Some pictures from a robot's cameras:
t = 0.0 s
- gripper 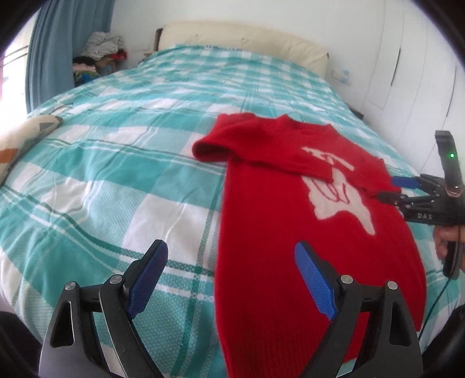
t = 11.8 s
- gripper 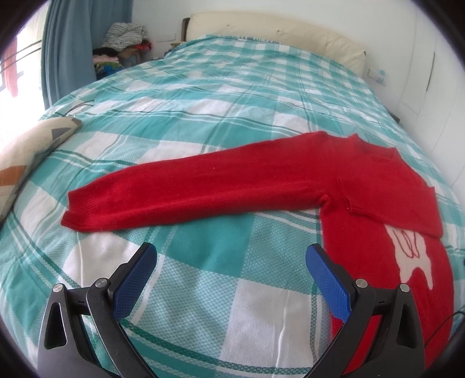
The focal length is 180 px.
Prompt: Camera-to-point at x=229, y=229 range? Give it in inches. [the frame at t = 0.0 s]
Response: About 6.9 inches

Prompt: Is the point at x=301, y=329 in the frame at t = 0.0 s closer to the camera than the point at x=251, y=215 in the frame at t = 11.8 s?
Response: Yes

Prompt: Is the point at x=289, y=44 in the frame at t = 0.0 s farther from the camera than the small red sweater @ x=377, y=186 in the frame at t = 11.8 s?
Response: Yes

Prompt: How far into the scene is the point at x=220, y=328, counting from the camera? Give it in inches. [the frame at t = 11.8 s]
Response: About 4.3 inches

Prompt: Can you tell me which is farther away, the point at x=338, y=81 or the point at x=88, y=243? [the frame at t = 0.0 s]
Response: The point at x=338, y=81

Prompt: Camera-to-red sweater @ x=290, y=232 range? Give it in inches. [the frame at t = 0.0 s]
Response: About 7.1 inches

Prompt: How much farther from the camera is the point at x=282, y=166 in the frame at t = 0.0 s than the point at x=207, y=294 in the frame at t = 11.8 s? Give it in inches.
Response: 5.6 inches

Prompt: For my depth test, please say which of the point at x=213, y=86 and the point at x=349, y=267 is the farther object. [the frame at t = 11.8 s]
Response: The point at x=213, y=86

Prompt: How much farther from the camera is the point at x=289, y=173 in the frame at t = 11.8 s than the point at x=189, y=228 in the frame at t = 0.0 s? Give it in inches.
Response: 2.2 inches

